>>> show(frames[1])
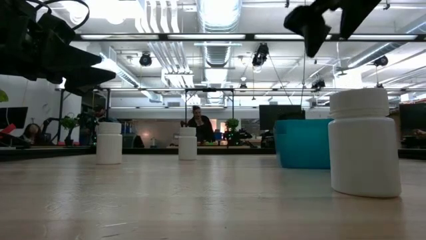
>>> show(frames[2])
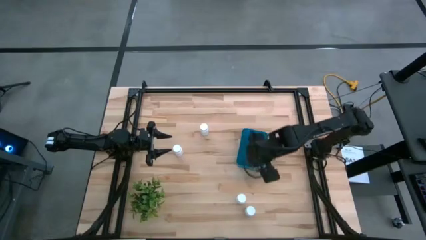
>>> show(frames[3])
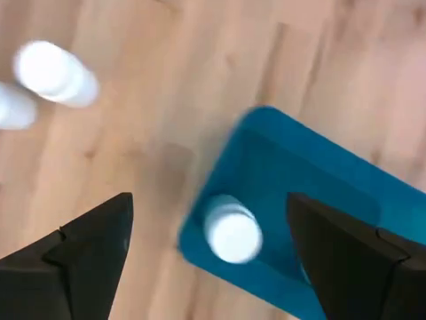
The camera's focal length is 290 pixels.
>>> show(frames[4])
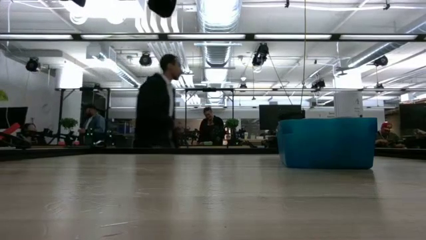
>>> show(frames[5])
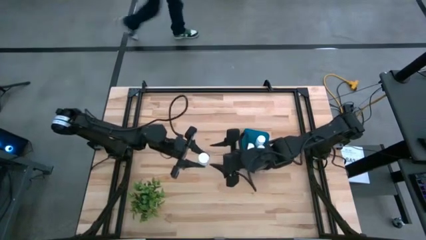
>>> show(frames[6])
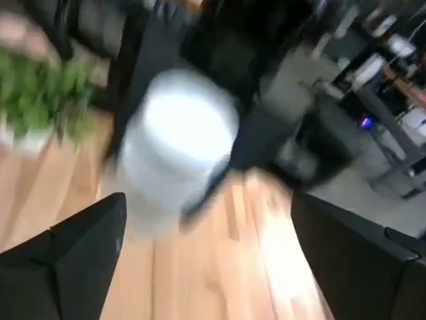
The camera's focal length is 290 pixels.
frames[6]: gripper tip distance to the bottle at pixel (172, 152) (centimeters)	3
